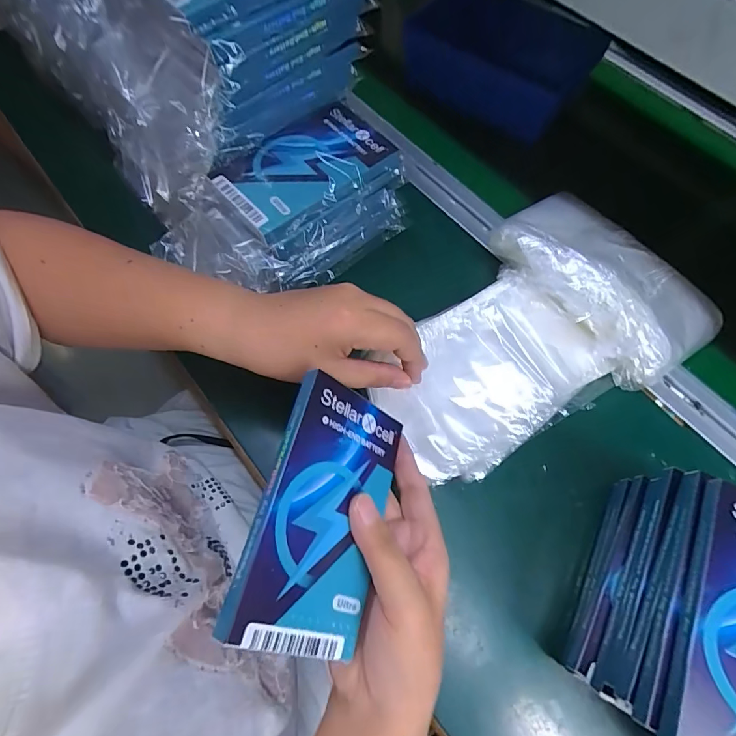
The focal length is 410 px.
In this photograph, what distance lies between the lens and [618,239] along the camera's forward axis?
36.9 cm

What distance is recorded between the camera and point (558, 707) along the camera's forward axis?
268 mm

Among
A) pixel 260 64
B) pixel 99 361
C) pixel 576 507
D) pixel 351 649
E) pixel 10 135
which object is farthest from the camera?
pixel 10 135

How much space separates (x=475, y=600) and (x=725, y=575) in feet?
0.480

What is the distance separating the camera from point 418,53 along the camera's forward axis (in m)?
0.426

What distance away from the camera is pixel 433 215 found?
0.407m

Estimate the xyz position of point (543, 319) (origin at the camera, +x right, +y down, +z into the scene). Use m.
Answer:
(0.148, -0.041, 0.349)

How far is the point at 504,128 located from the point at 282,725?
610 mm

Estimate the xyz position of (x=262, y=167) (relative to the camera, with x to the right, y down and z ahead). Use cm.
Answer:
(-8.1, -15.4, 31.9)

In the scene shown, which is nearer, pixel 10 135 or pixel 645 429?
pixel 645 429

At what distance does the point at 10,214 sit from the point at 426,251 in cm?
33.0

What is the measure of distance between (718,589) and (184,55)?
0.451 m

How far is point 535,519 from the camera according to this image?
1.026 ft

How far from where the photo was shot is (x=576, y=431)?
1.115 ft

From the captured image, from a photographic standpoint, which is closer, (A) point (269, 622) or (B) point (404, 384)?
(A) point (269, 622)

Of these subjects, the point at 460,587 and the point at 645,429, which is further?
the point at 645,429

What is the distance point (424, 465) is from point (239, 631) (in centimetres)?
17.2

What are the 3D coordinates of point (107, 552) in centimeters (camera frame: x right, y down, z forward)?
(-12.9, 9.1, 20.5)

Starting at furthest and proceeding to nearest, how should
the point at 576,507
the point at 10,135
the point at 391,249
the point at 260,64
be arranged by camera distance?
the point at 10,135, the point at 391,249, the point at 576,507, the point at 260,64

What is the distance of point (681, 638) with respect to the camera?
0.201m

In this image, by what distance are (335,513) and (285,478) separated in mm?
36

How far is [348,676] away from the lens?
21.8 centimetres

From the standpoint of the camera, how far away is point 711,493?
226mm
